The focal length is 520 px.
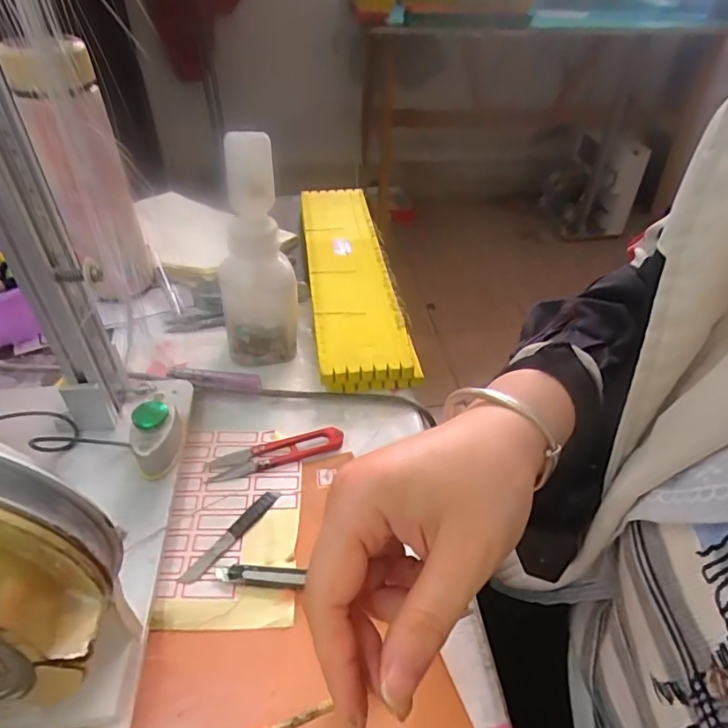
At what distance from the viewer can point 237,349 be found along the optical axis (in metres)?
0.449

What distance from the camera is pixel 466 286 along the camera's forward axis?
2.093 metres

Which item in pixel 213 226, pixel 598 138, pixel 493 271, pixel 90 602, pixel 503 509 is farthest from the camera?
pixel 493 271

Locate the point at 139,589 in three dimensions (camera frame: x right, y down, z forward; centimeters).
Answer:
(-12.7, 12.7, 29.4)

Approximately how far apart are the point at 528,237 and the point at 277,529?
202.5 centimetres

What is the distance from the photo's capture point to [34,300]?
310 millimetres

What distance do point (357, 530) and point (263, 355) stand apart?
0.929ft

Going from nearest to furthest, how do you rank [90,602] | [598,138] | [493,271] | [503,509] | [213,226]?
[90,602] < [503,509] < [213,226] < [598,138] < [493,271]

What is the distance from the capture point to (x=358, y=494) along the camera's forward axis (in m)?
0.197

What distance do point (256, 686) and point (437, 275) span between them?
1.831 metres

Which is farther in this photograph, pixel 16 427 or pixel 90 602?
pixel 16 427

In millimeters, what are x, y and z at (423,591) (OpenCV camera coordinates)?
(22, 83, 189)

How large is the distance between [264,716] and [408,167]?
1.556 metres

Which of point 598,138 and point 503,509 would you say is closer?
point 503,509

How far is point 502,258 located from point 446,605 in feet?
6.767

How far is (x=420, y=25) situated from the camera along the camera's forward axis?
46.06 inches

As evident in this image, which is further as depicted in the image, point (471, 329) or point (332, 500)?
point (471, 329)

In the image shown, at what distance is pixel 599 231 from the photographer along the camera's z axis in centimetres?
204.8

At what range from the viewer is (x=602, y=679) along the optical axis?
0.263 metres

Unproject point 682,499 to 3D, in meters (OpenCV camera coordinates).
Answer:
(0.123, 0.052, 0.201)

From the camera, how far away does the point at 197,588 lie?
310 millimetres

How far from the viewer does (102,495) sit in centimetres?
34.1

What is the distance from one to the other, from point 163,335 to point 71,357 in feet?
0.486
